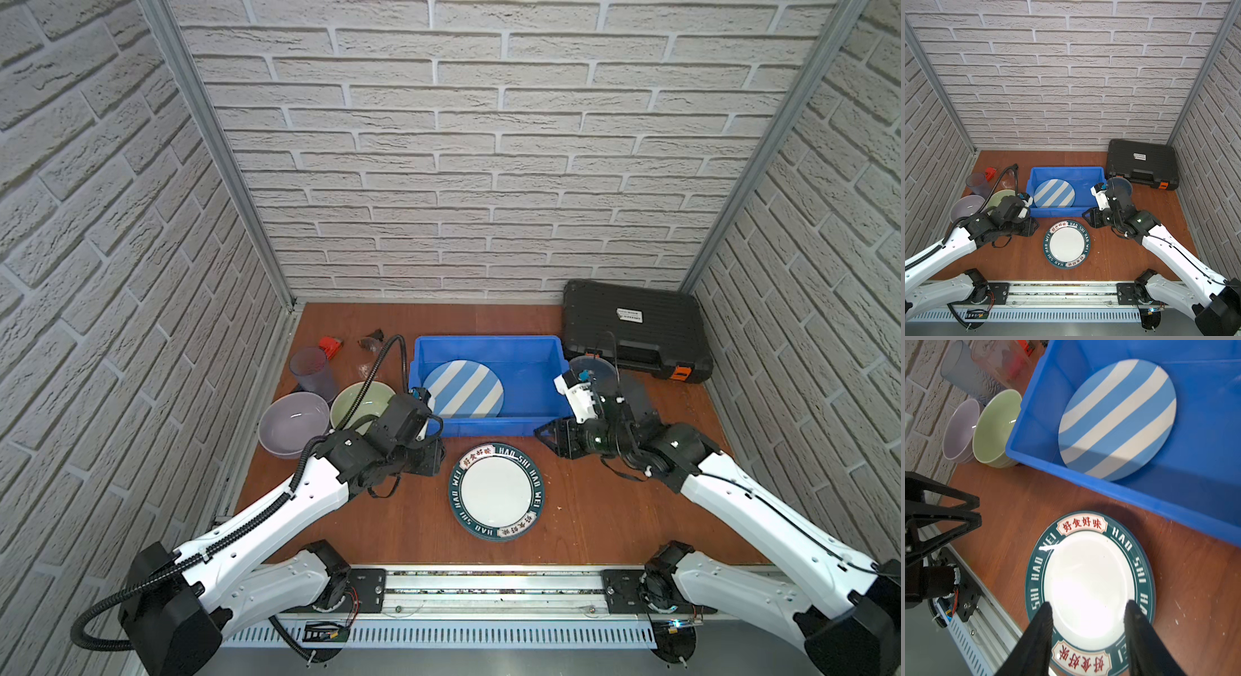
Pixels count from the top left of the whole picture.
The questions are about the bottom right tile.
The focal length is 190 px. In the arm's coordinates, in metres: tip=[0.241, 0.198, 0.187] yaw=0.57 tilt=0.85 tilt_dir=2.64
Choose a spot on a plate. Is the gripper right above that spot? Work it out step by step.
Plate: at (1089, 572)
Spot straight below the gripper: (1148, 578)
Offset right in the image ≈ -0.092 m
Offset up in the image ≈ 0.002 m
Image right, in the arm's axes = (cos(yaw), sin(yaw)) = (cos(0.57), sin(0.57)) = (0.842, 0.540)
Image up, in the arm's axes = (-sin(yaw), cos(yaw)) = (-0.540, 0.842)
Move = offset right * image right + offset up * image up = -0.092 * (0.842, 0.540) + 0.002 * (-0.540, 0.842) = (-0.079, -0.048) m
Goal = tip + move = (0.241, 0.198) + (-0.079, -0.048) = (0.162, 0.150) m
Length of the move = sqrt((-0.079)^2 + (-0.048)^2) = 0.092 m
Lined up (within 0.02 m)? 0.092 >= 0.02, so no
